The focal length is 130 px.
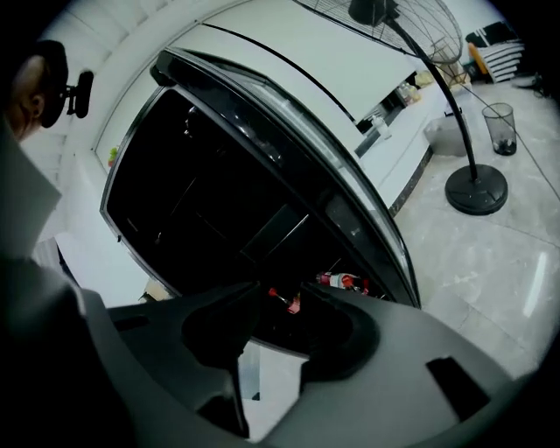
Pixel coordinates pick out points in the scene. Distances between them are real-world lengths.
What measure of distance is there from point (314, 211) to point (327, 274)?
0.423 metres

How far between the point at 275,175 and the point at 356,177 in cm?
37.8

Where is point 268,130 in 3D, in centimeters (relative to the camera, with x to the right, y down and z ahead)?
(-1.4, -10.4, 13.6)

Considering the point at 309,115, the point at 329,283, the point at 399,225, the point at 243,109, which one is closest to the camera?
the point at 243,109

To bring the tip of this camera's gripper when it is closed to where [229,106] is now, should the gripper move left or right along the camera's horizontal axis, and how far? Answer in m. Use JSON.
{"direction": "left", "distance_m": 0.055}

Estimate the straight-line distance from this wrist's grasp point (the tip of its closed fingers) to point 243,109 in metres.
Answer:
0.189

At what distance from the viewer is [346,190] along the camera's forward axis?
0.146 m

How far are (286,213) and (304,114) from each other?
1.203 ft

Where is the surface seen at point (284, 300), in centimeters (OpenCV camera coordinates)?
(1.7, 29.0, 43.0)

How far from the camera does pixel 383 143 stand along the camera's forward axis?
78.8cm

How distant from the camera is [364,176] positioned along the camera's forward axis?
0.428 metres

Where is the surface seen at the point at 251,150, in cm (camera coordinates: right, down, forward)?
(-4.2, -10.2, 18.0)

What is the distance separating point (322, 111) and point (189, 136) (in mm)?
936

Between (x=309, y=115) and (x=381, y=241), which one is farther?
(x=309, y=115)

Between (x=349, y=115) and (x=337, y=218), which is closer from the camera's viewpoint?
(x=337, y=218)

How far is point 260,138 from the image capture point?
0.145m

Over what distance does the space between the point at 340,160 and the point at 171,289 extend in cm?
61.1

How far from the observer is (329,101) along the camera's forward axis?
2.411 feet

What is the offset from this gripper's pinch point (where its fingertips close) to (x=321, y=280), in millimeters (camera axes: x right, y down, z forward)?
(186, 209, 420)

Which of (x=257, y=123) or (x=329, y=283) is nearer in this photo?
(x=257, y=123)

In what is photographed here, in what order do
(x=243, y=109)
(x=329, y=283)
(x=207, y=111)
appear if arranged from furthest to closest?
(x=329, y=283), (x=207, y=111), (x=243, y=109)

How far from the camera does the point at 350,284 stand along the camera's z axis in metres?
0.328

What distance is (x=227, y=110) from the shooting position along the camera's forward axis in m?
0.131

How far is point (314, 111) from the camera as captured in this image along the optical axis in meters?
0.753

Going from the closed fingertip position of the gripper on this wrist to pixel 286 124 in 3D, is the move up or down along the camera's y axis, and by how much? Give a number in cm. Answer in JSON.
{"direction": "up", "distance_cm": 15.8}

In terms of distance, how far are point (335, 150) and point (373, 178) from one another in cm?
55.2

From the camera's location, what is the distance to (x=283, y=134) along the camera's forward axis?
0.433 ft
